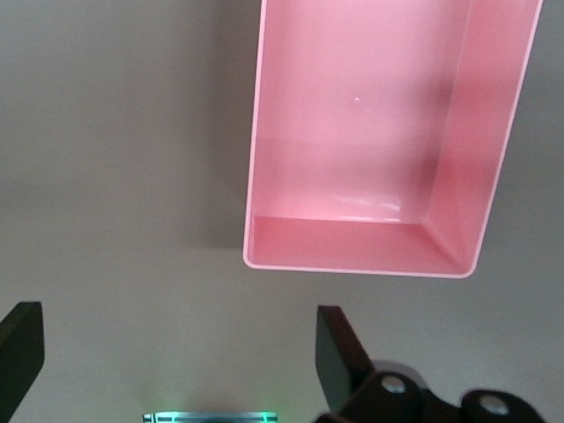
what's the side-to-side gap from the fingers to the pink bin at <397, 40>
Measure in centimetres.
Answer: right 21
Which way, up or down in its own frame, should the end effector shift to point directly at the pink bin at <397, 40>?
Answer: up
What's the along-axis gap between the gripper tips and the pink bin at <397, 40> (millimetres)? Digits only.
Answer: 353
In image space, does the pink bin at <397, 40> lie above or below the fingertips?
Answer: above
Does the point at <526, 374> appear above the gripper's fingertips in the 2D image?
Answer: no
